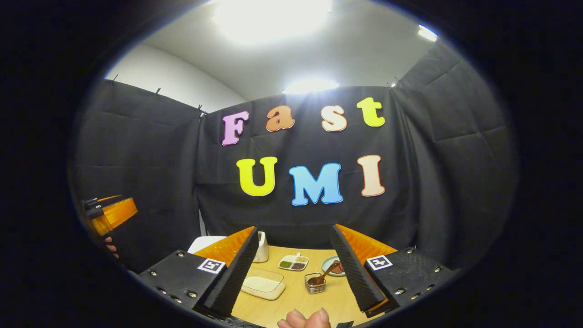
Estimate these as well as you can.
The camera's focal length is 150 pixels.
(1) Please report the distance between the lens and the point at [220, 146]. Tell me briefly.
Solution: I'd say 116.6 cm.
(2) Please report the distance between the lens and the point at [310, 96]. Tell me briefly.
Solution: I'd say 108.1 cm.
(3) Please report the distance between the lens and the point at [390, 169]. Tell me briefly.
Solution: I'd say 83.1 cm.
(4) Please report the distance between the lens and the point at [291, 84]. Tell me briefly.
Solution: I'd say 274.4 cm.
(5) Please report the distance between the lens and the point at [278, 166]. Tell me briefly.
Solution: I'd say 104.2 cm.
